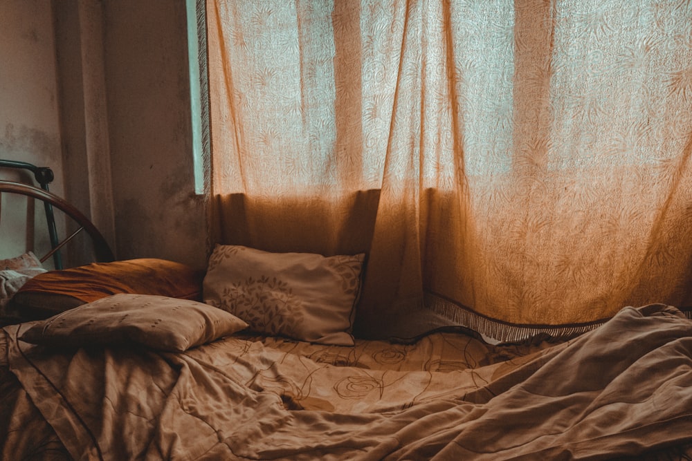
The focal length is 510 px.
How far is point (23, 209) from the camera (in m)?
2.09
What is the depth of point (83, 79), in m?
2.19
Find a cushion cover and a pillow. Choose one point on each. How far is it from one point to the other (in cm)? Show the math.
Cushion cover: at (106, 284), depth ~ 159.9 cm
Pillow: at (135, 323), depth ~ 119.8 cm
Offset in the image plane ~ 26.2 cm
Depth offset = 159.9 - 119.8 = 40.1 cm
Distance = sqrt(offset in the image plane**2 + depth offset**2) = sqrt(26.2**2 + 40.1**2) = 47.9 cm
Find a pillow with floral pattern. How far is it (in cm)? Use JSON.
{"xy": [286, 292], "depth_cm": 157.3}
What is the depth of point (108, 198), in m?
2.30
